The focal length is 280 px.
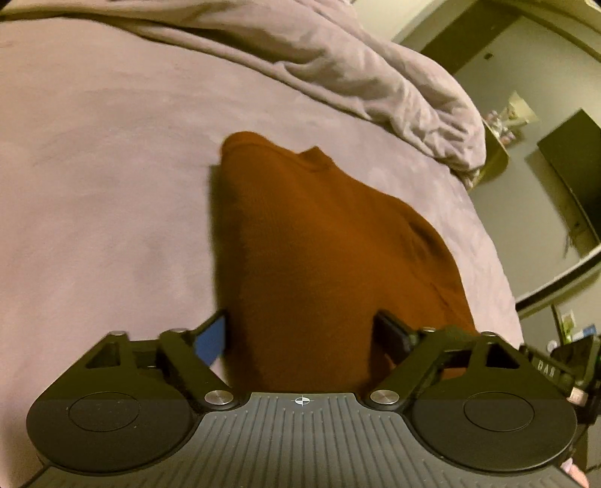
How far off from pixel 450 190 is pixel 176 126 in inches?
20.79

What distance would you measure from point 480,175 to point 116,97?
2305 millimetres

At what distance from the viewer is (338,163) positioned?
31.3 cm

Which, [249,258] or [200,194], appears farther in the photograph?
[200,194]

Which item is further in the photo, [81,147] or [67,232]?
[81,147]

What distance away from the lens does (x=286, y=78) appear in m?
0.353

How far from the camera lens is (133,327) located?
0.392 feet

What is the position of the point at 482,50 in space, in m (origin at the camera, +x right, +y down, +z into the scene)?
(1.933, -2.123, 1.963)

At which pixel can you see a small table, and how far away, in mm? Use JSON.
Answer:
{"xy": [500, 150], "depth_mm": 1615}

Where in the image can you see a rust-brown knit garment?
[319,244]

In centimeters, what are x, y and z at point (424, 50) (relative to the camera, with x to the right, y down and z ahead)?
(162.5, -261.7, 277.9)

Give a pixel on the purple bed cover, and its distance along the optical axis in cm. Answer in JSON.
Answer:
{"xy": [94, 169], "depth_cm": 14.5}

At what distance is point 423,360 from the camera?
76 mm

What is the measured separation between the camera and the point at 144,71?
21.4 centimetres

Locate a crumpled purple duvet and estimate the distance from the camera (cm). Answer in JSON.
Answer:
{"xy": [319, 64], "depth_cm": 35.9}

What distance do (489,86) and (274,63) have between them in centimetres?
264.3

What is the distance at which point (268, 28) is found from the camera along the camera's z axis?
30.5 cm

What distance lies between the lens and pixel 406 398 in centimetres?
6.0

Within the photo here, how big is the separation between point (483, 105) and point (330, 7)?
84.76 inches

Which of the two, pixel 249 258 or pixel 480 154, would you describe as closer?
pixel 249 258

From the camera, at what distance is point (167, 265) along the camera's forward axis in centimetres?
14.7
